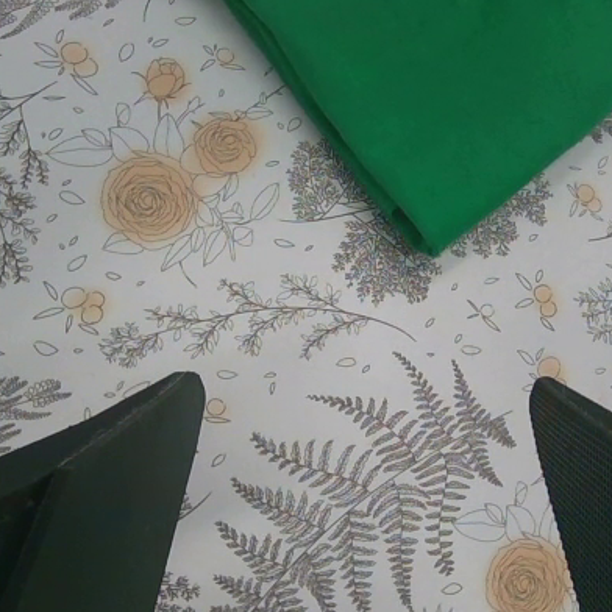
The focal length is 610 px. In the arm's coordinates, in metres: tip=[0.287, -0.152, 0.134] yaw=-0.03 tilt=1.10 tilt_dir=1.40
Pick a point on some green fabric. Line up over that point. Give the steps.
Green fabric: at (453, 60)
Where the gripper would land: (289, 410)
Offset right in the image ≈ 0.064 m
Offset up in the image ≈ 0.156 m
Image right, in the arm's axes = (cos(yaw), sin(yaw)) = (cos(-0.03), sin(-0.03)) = (1.000, -0.030)
Image up, in the arm's axes = (-sin(yaw), cos(yaw)) = (0.030, 1.000)
Move = offset right * image right + offset up * image up = 0.064 * (1.000, -0.030) + 0.156 * (0.030, 1.000) = (0.069, 0.154) m
Goal = tip + move = (0.287, -0.152) + (0.069, 0.154) = (0.356, 0.002) m
Distance to move = sqrt(0.069^2 + 0.154^2) = 0.169 m
Already lined up (within 0.02 m)? 0.169 >= 0.02, so no
